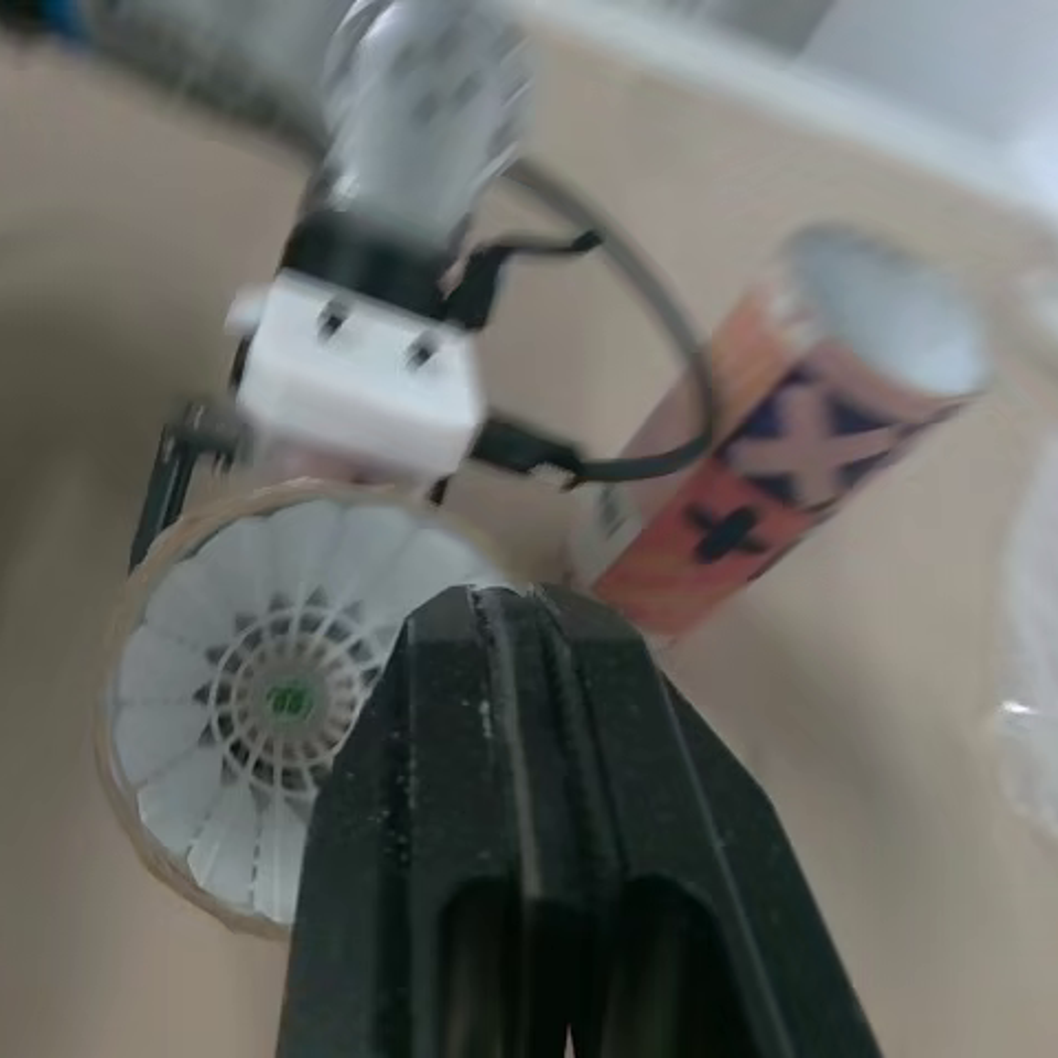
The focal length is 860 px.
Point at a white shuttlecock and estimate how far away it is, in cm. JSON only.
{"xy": [261, 640], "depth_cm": 16.2}
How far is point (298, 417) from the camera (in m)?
0.169
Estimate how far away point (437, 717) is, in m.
0.065
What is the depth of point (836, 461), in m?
0.243
